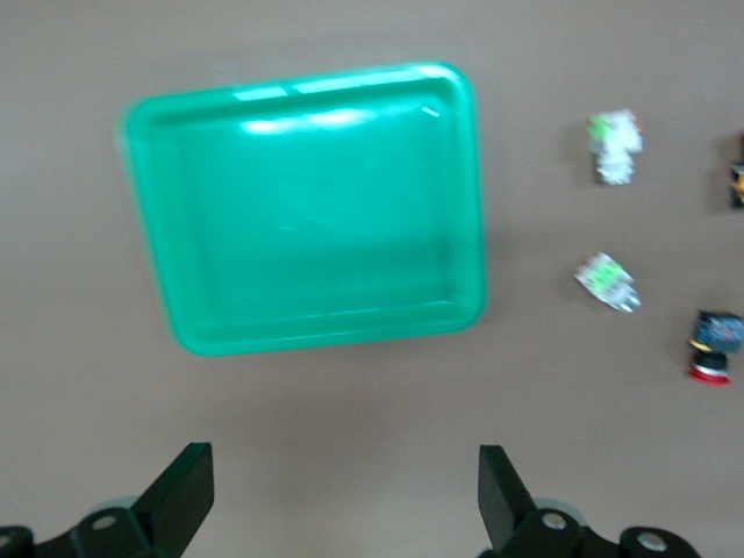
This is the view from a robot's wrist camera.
- gripper pushed 100 mm where it points... still short of the green tray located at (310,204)? (Y/N)
= Y.
- Operator question: is the green tray on the right of the gripper? (Y/N)
= N.
- Going by the picture from the wrist, should the gripper shift up or shift down to point at the green tray?
= up
